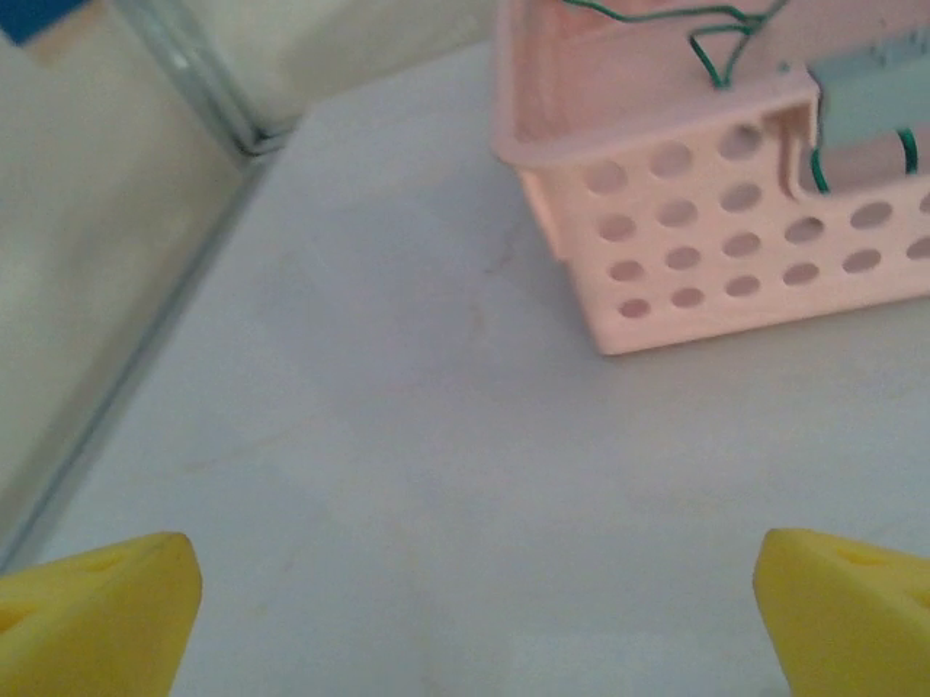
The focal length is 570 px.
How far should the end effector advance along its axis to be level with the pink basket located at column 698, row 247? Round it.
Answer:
7 cm.
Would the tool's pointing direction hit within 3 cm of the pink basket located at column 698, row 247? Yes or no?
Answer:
No.
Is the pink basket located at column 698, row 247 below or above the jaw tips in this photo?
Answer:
Above.
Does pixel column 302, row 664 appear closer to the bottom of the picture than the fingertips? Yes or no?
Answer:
Yes.
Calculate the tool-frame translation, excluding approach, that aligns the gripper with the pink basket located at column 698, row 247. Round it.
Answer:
Right by 6 cm, up by 3 cm.
